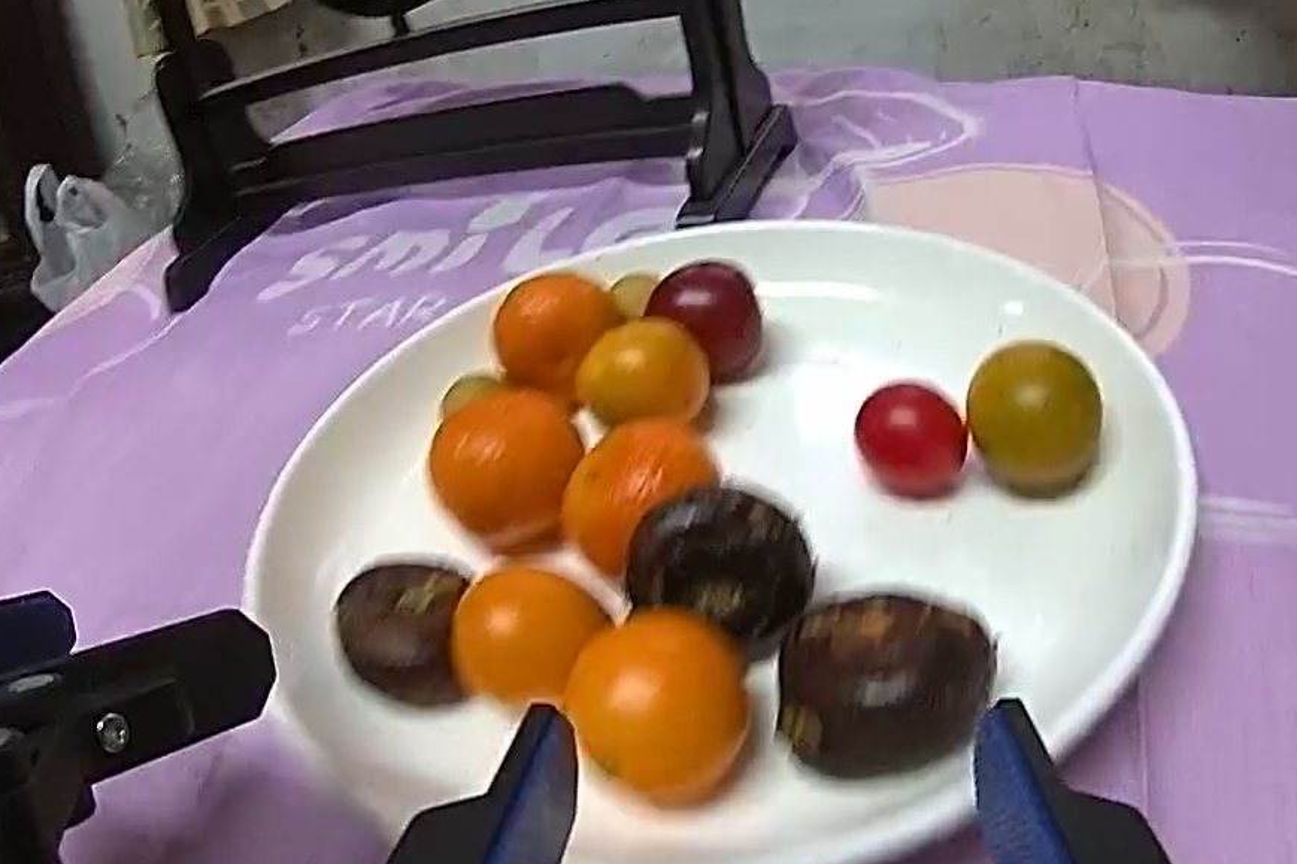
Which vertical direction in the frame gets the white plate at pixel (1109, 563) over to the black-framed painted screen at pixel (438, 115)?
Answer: up
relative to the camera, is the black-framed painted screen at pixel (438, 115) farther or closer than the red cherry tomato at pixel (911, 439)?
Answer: farther
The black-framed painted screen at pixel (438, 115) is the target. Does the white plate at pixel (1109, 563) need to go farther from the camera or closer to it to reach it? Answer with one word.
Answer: farther
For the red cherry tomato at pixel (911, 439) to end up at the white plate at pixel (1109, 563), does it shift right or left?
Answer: right
